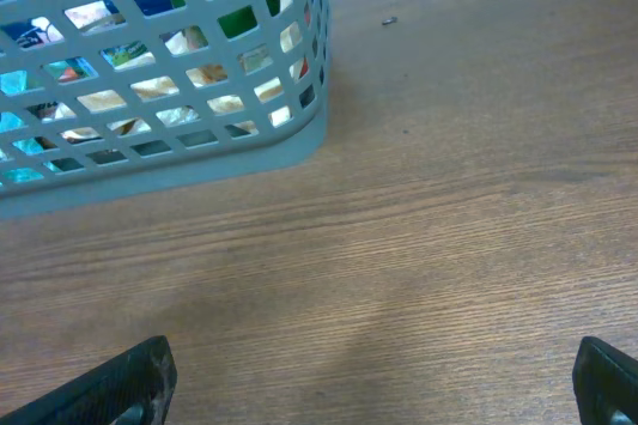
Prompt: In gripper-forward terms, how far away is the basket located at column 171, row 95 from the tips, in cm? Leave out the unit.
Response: 19.1

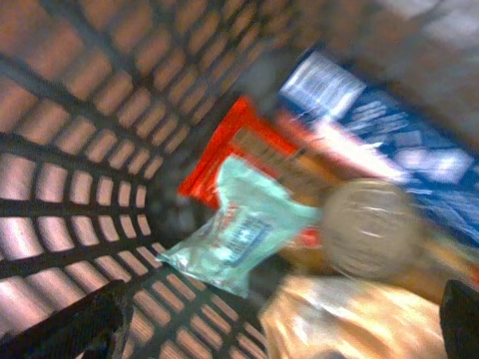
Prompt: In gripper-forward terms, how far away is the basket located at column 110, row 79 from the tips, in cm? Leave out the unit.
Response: 12.4

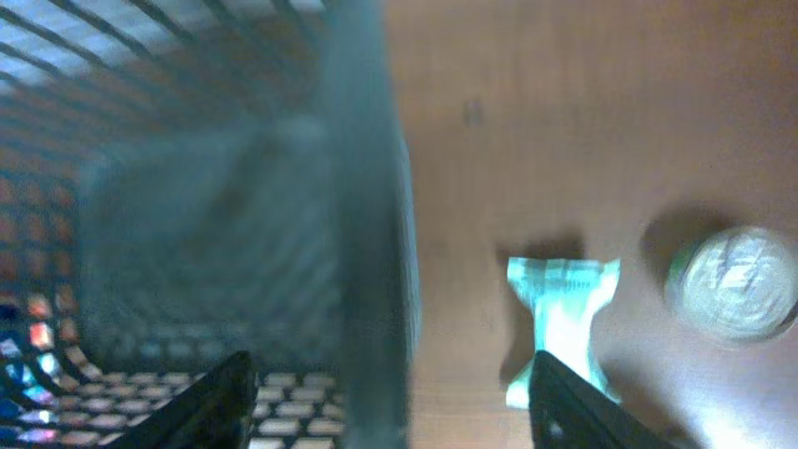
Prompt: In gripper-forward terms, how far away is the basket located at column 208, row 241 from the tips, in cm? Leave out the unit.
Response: 26.2

